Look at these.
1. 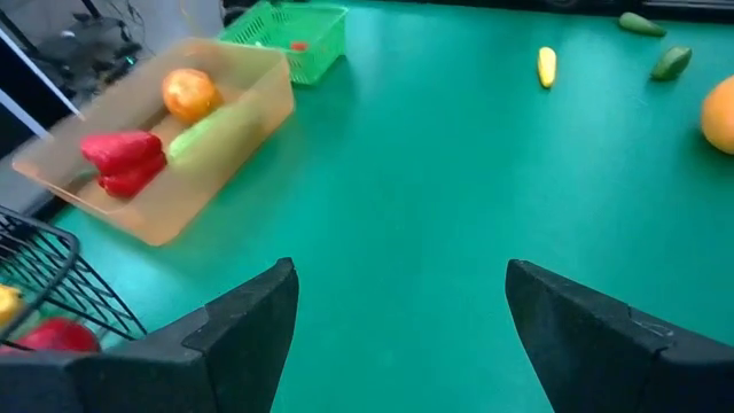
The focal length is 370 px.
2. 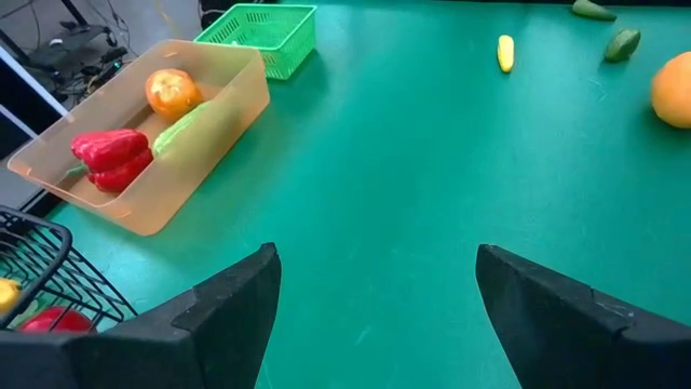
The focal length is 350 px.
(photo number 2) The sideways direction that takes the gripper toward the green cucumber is right.
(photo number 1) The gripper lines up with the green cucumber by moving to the right.
